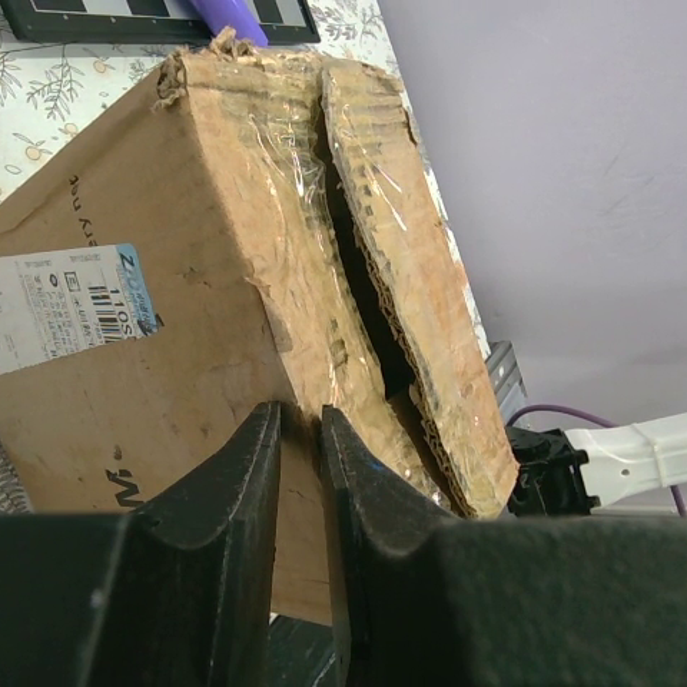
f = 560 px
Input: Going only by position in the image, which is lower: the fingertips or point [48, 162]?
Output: The fingertips.
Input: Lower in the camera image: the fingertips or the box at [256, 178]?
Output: The fingertips.
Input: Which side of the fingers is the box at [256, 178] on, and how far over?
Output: Left by 1.1cm.
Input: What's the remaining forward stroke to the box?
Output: Approx. 4.0cm.
